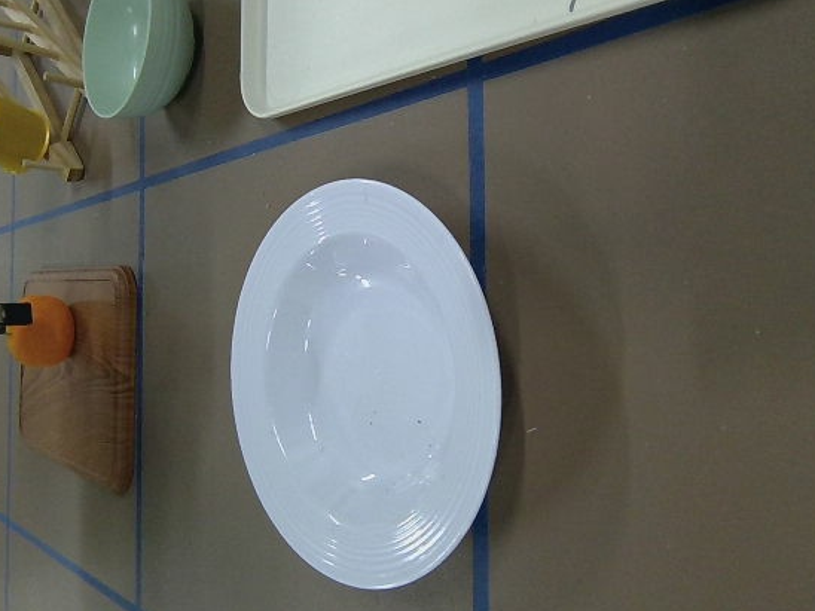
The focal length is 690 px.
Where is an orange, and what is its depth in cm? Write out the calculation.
Position in the image: (45, 342)
Endpoints: (40, 296), (40, 366)
Apparent size = 366 - 296 = 70 px
Physical size ≈ 7.3 cm
Depth = focal length · physical size / apparent size = 690 · 7.3 / 70 = 72.0 cm
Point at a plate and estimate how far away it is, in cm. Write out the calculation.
Position in the image: (365, 359)
Endpoints: (366, 180), (366, 587)
Apparent size = 587 - 180 = 407 px
Physical size ≈ 21.7 cm
Depth = focal length · physical size / apparent size = 690 · 21.7 / 407 = 36.8 cm
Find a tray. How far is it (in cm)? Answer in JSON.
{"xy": [351, 9], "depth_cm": 42.7}
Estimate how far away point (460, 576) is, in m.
0.362
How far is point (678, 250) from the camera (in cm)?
28.2
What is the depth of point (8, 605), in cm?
91.8
